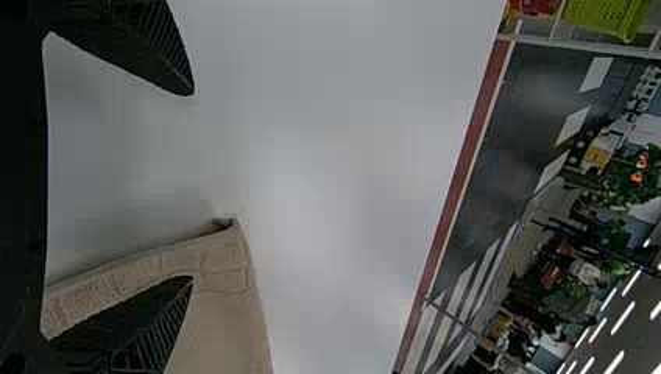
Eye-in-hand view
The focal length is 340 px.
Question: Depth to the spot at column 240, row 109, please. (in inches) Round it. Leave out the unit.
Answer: 10

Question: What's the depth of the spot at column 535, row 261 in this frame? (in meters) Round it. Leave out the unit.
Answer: 7.73

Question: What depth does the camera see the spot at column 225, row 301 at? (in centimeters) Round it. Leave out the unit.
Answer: 30

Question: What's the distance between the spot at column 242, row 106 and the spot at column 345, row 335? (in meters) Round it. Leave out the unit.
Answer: 0.43

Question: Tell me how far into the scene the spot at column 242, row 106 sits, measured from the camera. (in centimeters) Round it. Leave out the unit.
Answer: 24

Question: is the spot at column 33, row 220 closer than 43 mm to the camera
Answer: Nope

